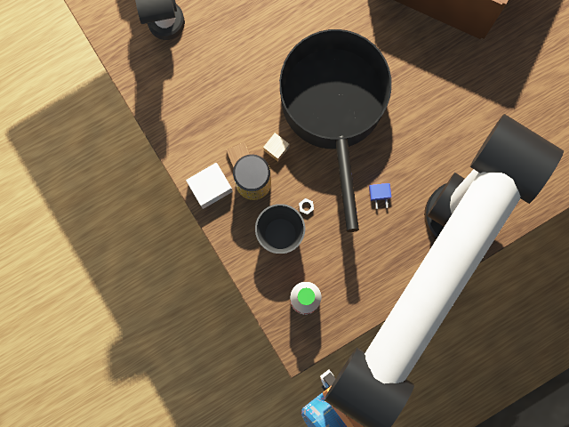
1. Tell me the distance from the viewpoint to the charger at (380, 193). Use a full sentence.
Measured from the camera, the charger at (380, 193) is 2.06 metres away.
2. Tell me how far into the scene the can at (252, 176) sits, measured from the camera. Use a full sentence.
The distance between the camera and the can at (252, 176) comes out to 1.96 metres.
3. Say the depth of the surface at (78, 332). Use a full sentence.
Seen from the camera, the surface at (78, 332) lies at a depth of 2.65 metres.
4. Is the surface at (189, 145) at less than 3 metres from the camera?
Yes
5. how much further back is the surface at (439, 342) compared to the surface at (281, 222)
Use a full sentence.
The additional distance from the camera to the surface at (439, 342), beyond the surface at (281, 222), is 0.57 metres.
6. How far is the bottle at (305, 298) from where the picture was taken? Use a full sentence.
In this image, the depth of the bottle at (305, 298) is roughly 1.93 metres.
